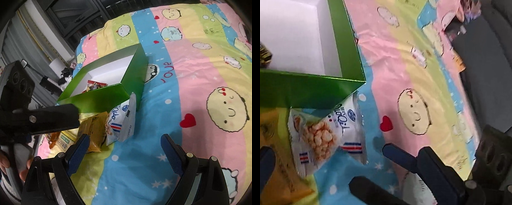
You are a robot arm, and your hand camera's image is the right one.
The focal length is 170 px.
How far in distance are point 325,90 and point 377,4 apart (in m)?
0.385

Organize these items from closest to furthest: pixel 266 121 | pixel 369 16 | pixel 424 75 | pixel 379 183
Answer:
pixel 266 121, pixel 379 183, pixel 369 16, pixel 424 75

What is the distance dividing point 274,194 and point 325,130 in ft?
0.239

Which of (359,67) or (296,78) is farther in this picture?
(359,67)

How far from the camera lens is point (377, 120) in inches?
9.78

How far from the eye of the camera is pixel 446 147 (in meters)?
0.369

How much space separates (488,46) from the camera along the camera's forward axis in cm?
79.2

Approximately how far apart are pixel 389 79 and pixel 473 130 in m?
0.493

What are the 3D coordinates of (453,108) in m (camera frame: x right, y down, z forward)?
(0.216, 0.020, 0.511)

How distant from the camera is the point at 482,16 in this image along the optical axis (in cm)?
83.6

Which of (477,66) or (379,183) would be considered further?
(477,66)

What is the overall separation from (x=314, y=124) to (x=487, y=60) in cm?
91.9

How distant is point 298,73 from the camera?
109 millimetres

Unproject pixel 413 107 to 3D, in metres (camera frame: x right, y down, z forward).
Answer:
(0.055, 0.010, 0.331)

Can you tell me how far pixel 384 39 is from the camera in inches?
13.99

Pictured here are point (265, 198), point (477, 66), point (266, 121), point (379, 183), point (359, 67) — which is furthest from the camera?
point (477, 66)

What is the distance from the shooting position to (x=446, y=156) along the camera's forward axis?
353 millimetres

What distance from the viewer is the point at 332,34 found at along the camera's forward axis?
0.675ft

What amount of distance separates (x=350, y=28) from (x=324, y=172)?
160 millimetres

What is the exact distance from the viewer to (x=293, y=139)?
14.7cm

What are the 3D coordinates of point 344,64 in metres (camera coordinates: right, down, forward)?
(-0.044, -0.041, 0.179)

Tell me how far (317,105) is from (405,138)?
0.159 m
